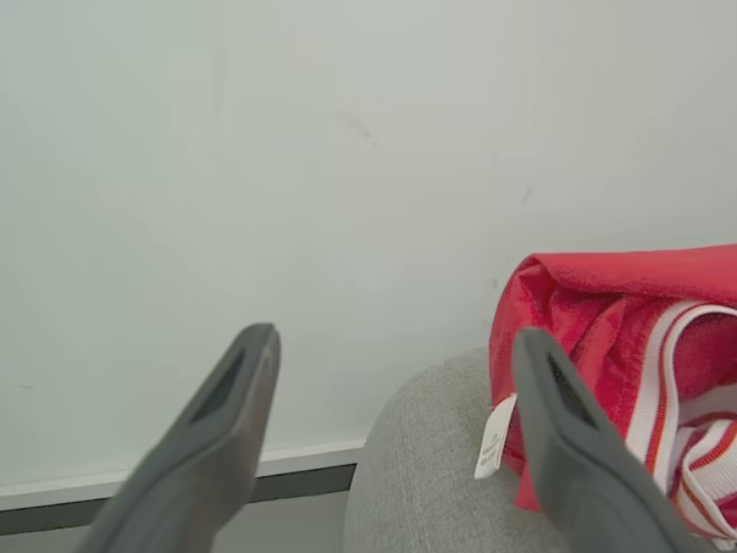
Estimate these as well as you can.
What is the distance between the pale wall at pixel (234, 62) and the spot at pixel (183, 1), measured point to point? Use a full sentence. A string stretched from the pale wall at pixel (234, 62) to the spot at pixel (183, 1) would measure 5.6 centimetres.
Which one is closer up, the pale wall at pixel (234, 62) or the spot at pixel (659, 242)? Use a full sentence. Of the pale wall at pixel (234, 62) and the spot at pixel (659, 242), the shallower in depth is the pale wall at pixel (234, 62).
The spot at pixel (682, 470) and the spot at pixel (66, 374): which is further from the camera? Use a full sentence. Depth comparison of the spot at pixel (682, 470) and the spot at pixel (66, 374): the farther is the spot at pixel (66, 374).
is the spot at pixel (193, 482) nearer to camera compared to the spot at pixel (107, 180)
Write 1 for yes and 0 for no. 1
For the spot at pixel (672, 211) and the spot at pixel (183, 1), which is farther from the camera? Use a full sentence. Of the spot at pixel (672, 211) and the spot at pixel (183, 1), the one sitting further away is the spot at pixel (672, 211).
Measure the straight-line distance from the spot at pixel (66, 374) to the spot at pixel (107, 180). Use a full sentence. The direct distance between the spot at pixel (66, 374) and the spot at pixel (107, 180) works out to 20.6 centimetres.
